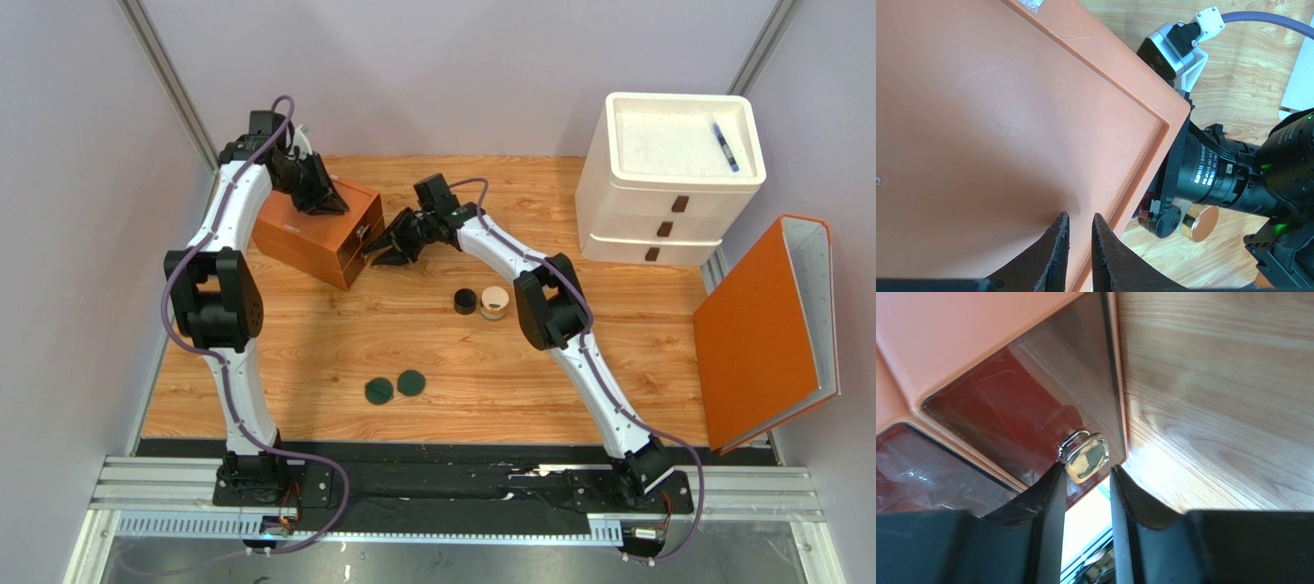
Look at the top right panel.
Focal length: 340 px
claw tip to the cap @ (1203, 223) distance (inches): 13.0
